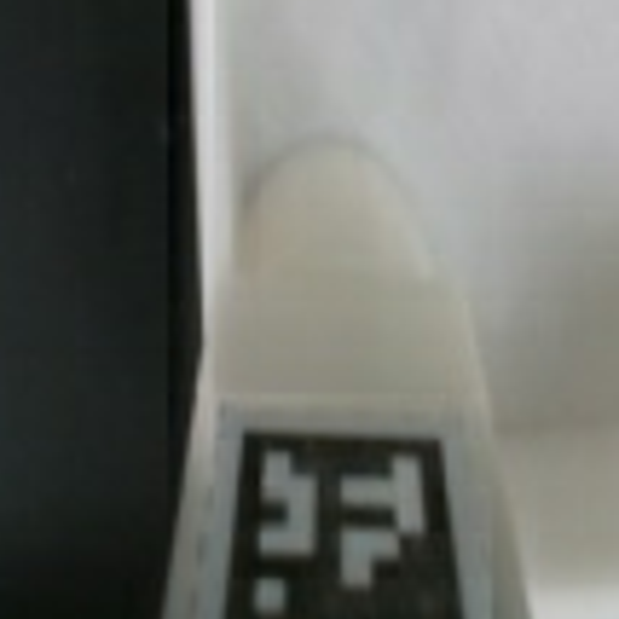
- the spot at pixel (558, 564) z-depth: 13.9 cm
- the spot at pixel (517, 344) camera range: 14.6 cm
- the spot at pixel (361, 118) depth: 13.7 cm
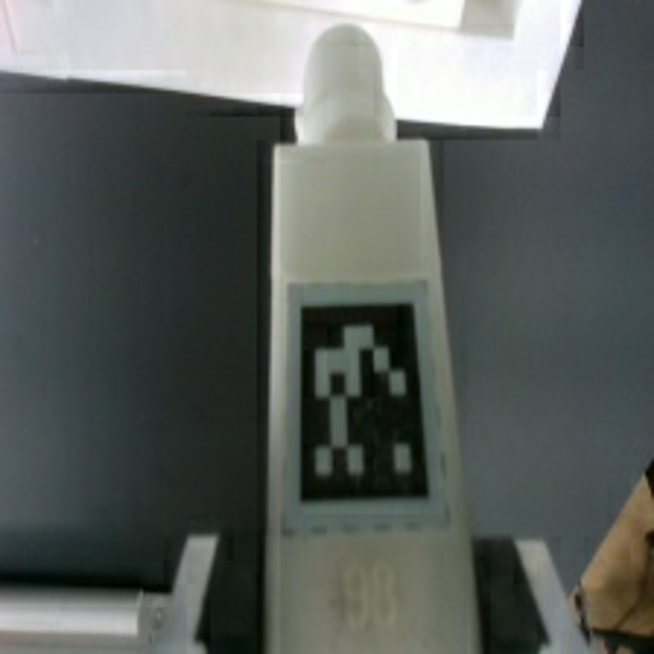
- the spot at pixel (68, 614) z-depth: 38.0 cm
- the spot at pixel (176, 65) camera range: 15.5 cm
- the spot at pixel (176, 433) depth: 29.5 cm
